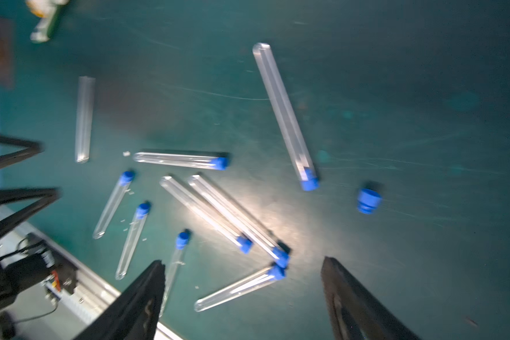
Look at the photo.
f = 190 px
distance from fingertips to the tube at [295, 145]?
15.3 centimetres
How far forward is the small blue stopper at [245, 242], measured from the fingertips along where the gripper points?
11.9 centimetres
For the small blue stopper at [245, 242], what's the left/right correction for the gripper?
Right: 0.7 centimetres
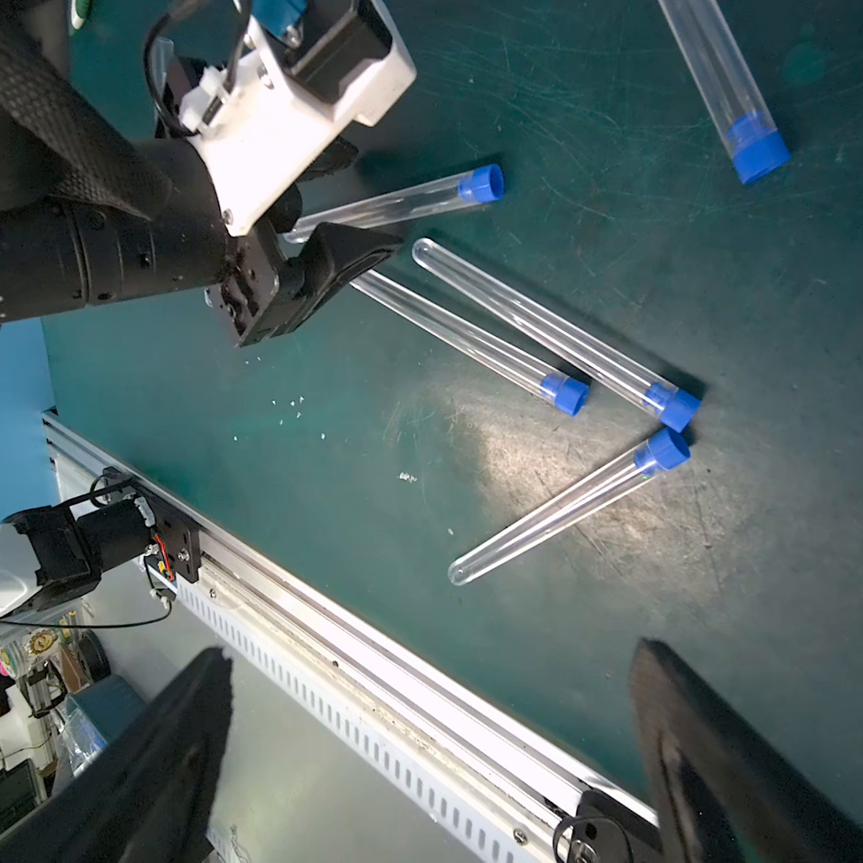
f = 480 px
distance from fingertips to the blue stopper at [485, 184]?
20.4 centimetres
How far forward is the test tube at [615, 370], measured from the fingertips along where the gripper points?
14.5 centimetres
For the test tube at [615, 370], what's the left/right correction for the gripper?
Right: 8.8 centimetres
